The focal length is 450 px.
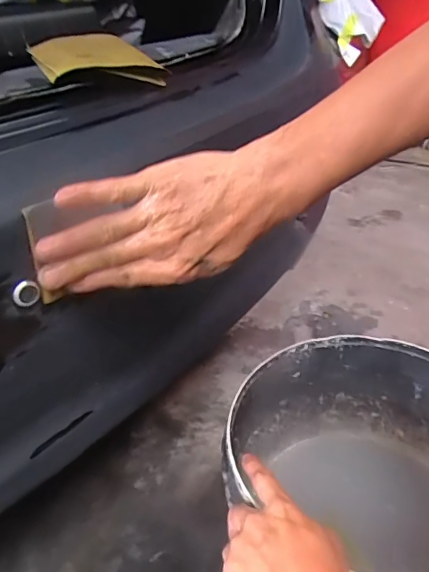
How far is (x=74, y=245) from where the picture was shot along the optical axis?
329 millimetres

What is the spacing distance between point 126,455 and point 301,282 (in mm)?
699

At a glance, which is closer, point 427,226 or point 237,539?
point 237,539

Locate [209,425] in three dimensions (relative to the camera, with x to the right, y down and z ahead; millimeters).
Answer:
(-10, 287, 924)

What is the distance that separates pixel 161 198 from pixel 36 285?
11.5 centimetres

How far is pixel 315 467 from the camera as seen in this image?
25.20 inches

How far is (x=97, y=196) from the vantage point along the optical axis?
311 mm

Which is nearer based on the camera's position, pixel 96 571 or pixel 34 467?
pixel 34 467

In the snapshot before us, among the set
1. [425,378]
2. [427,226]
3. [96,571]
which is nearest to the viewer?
[425,378]

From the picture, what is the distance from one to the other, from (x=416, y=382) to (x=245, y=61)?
0.465 m

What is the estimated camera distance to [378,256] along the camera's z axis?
140.9 centimetres

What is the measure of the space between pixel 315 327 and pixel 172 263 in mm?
873

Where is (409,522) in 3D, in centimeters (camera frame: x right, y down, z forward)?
(25.2, 30.6, 57.8)

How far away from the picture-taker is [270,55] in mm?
582

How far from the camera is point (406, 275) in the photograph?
1.270 meters

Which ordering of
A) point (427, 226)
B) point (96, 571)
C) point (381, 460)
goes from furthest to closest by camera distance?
point (427, 226) → point (96, 571) → point (381, 460)

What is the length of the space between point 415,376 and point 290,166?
0.391 m

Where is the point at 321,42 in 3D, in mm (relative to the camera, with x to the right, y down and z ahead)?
(158, -361, 664)

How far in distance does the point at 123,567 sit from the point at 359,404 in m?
0.459

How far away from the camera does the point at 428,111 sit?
0.928 ft

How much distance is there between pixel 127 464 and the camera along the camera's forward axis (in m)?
0.881

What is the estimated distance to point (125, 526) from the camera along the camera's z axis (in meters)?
0.779
